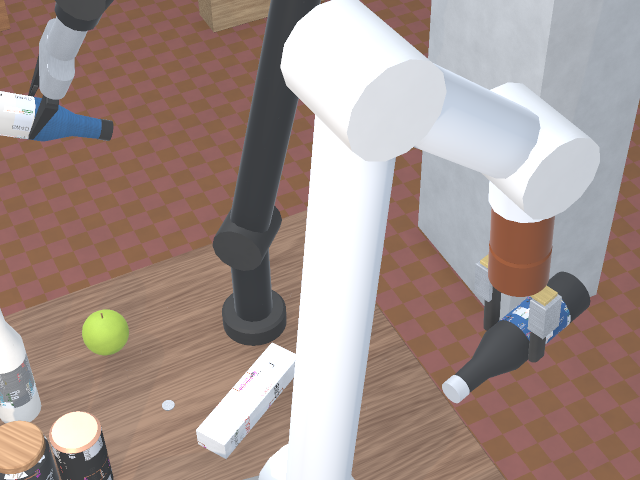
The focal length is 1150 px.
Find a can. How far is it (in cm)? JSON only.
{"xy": [80, 447], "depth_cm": 145.0}
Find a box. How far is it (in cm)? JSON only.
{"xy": [247, 401], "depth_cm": 160.9}
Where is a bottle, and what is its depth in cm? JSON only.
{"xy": [514, 338], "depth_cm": 142.4}
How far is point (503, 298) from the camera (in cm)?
271.5
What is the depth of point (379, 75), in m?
0.951
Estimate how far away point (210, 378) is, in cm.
168.2
